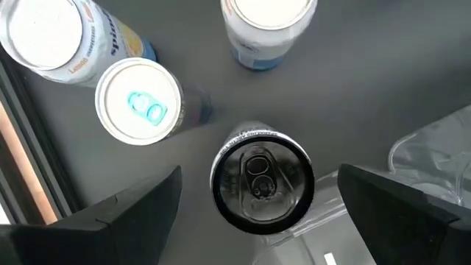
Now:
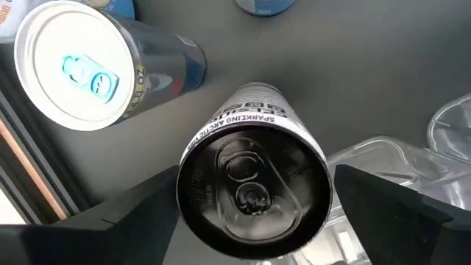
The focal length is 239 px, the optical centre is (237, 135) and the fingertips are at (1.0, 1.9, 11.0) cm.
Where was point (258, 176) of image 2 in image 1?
[268, 170]
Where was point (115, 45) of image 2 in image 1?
[166, 87]
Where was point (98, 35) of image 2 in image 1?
[157, 80]
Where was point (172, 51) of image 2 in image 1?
[196, 93]
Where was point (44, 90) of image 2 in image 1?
[110, 115]
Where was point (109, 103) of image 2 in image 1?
[158, 125]
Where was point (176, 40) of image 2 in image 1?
[195, 86]
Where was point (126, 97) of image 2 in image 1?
[172, 121]
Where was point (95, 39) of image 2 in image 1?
[154, 82]
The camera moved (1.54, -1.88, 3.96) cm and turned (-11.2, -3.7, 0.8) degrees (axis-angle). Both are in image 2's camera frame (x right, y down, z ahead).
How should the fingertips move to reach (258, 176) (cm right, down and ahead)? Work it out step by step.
Same point in image 1: (268, 170)
Lens distortion: small
With the camera's turn undone = (268, 170) rotated by (11.2, 3.7, -0.8) degrees = (284, 123)
Shift in y = 123 - 176 = -53 px
Pixels from centre = 123 - 135 = -12 px
Depth = (focal length · move down - pixels from centre · move ahead) / shift = (239 · (-1.88) - (-12) · 3.96) / (-53) = (-449.32 - (-47.52)) / (-53) = -401.8 / (-53) = 7.6 cm
Right of the camera = (x - centre x) · depth / focal length = (258 - 237) · 7.6 / 239 = 0.7 cm
Down from the camera = (y - centre y) · depth / focal length = (176 - 135) · 7.6 / 239 = 1.3 cm
From the fingertips = (right, down, depth) - fingertips = (0.7, 1.3, 7.6) - (1.0, 1.9, 11.0) = (-0.3, -0.6, -3.4) cm
Is that point where the fingertips would close? maybe
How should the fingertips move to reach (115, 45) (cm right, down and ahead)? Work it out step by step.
Same point in image 1: (166, 87)
Lens distortion: small
With the camera's turn undone = (166, 87) rotated by (11.2, 3.7, -0.8) degrees = (178, 38)
Shift in x = 178 - 115 = 63 px
Pixels from centre = 178 - 237 = -59 px
Depth = (focal length · move right - pixels from centre · move ahead) / shift = (239 · 1.54 - (-59) · 3.96) / 63 = (368.06 - (-233.64)) / 63 = 601.7 / 63 = 9.6 cm
Right of the camera = (x - centre x) · depth / focal length = (115 - 237) · 9.6 / 239 = -4.9 cm
Down from the camera = (y - centre y) · depth / focal length = (45 - 135) · 9.6 / 239 = -3.6 cm
From the fingertips = (right, down, depth) - fingertips = (-4.9, -3.6, 9.6) - (1.0, 1.9, 11.0) = (-5.9, -5.5, -1.4) cm
Is that point where the fingertips would close? no
